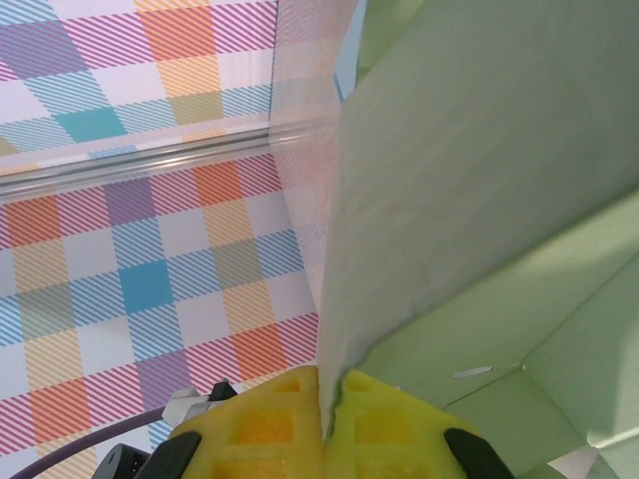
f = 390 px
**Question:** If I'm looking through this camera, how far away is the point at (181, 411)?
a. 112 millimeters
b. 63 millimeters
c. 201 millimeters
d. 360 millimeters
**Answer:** c. 201 millimeters

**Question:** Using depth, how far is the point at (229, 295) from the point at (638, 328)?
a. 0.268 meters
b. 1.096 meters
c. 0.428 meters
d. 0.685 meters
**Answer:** d. 0.685 meters

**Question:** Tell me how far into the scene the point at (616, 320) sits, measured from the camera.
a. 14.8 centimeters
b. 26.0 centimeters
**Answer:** a. 14.8 centimeters

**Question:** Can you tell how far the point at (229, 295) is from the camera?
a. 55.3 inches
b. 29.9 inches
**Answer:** b. 29.9 inches

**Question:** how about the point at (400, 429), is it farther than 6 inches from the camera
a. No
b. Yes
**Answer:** a. No

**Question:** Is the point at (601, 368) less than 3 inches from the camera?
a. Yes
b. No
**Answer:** b. No

